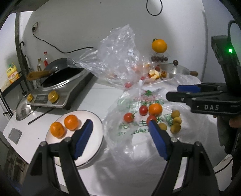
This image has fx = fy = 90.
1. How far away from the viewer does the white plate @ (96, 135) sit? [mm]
213 millimetres
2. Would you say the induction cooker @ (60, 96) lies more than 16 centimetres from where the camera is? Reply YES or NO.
YES
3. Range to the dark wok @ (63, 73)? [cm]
39.8 centimetres
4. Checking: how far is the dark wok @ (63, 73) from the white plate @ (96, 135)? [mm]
366 millimetres
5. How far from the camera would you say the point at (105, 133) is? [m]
0.170 metres
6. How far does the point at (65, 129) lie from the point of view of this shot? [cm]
23.1 centimetres
